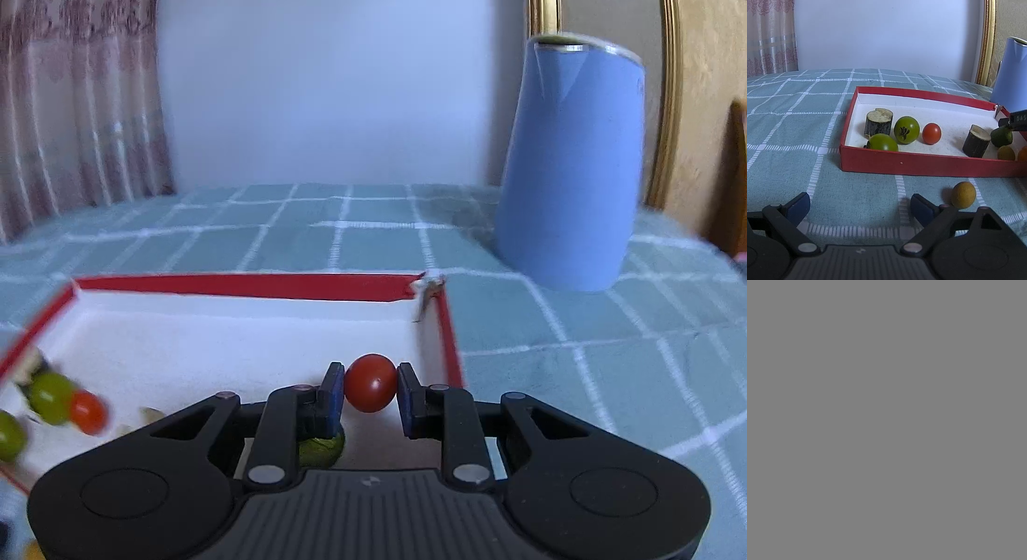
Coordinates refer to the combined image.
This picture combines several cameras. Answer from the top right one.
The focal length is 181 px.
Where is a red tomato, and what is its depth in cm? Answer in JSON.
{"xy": [931, 133], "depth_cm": 21.8}
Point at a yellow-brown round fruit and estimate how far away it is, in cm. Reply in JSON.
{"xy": [963, 194], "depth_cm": 14.2}
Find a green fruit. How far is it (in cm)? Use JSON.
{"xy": [1001, 137], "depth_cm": 21.4}
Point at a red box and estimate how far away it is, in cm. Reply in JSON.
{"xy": [938, 166], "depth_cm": 17.5}
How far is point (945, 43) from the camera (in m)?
0.822
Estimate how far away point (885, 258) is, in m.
0.055
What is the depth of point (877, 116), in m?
0.226
